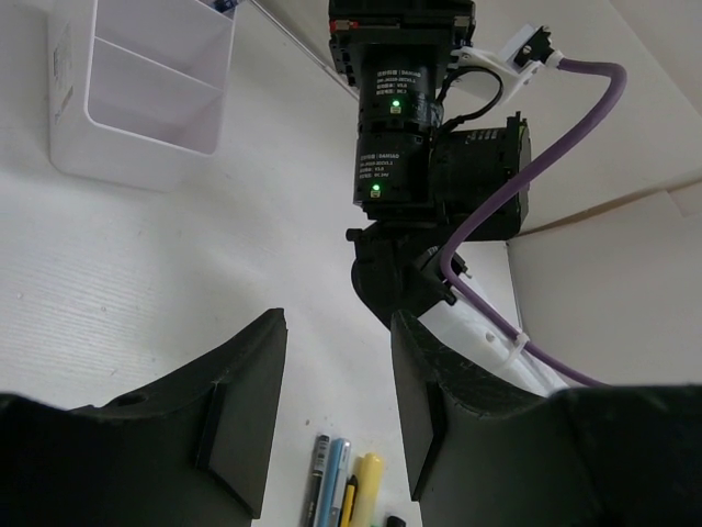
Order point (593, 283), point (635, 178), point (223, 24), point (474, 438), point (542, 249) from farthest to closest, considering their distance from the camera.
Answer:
point (542, 249) > point (593, 283) > point (635, 178) > point (223, 24) > point (474, 438)

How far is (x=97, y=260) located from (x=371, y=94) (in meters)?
0.230

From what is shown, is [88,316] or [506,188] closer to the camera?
[506,188]

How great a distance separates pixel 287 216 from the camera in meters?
0.469

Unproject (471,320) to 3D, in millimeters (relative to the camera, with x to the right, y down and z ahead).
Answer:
(85, 37, 313)

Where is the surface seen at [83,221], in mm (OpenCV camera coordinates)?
(-196, -35, 309)

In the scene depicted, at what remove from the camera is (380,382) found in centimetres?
49.8

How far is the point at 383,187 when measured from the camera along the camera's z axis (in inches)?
11.69

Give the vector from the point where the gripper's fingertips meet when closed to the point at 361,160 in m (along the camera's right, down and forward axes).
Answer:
(0.011, -0.094, 0.158)

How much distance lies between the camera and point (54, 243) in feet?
0.952

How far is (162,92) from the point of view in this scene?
311mm

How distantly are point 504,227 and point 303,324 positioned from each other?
0.232 metres

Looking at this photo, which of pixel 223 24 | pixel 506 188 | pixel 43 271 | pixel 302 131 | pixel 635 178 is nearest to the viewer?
pixel 506 188

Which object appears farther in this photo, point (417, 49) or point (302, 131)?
point (302, 131)

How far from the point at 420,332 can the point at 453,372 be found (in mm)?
28

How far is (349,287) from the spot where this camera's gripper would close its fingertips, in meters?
0.361

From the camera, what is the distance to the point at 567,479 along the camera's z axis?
34 mm

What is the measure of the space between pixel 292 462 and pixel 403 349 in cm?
31.3

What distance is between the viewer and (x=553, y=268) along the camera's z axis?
1006 mm

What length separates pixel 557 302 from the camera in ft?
3.168

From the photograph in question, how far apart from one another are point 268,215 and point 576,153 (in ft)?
2.126

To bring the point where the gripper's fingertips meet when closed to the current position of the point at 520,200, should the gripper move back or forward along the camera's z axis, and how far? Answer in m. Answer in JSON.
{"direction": "forward", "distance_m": 0.123}

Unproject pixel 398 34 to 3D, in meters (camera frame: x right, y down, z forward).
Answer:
(0.030, -0.158, 0.286)

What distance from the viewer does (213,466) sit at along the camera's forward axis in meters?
0.072

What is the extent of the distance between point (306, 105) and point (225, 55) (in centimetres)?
23.8

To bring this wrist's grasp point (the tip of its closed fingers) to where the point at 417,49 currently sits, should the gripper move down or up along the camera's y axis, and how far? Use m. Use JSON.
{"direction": "up", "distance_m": 0.165}

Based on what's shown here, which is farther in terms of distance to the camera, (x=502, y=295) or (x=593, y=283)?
(x=593, y=283)
